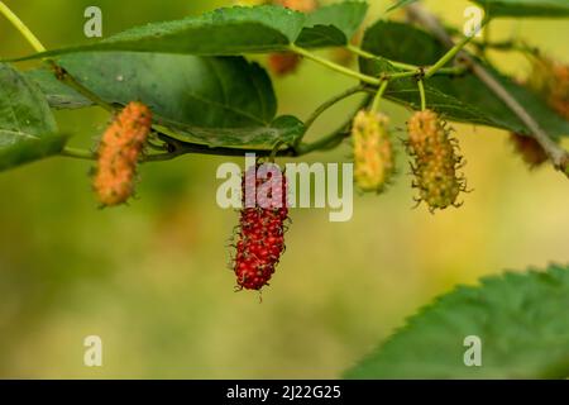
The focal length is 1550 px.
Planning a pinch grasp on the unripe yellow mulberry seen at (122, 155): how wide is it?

~0.8 centimetres

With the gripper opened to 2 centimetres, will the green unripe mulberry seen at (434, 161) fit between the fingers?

yes

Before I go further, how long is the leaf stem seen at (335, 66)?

~2.0 centimetres

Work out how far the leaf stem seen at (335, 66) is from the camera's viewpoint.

~31.7 centimetres

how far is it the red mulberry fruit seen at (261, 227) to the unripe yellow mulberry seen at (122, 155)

~3.8 centimetres

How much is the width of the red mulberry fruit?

~0.9 centimetres

